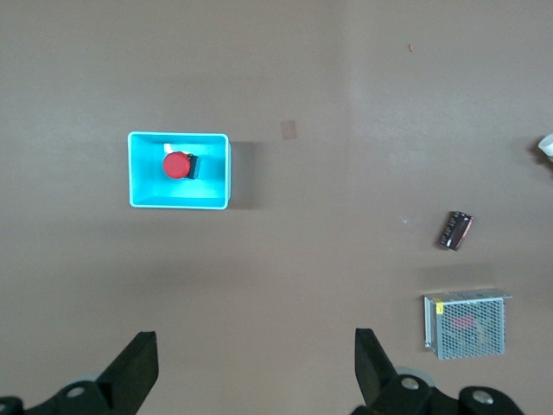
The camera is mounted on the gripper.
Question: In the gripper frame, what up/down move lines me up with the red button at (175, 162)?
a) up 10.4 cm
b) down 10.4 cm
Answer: a

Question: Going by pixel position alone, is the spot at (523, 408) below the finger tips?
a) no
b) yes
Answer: b

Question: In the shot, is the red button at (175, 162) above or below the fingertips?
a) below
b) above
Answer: b

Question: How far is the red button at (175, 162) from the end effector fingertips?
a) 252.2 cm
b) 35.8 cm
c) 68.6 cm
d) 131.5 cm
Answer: b

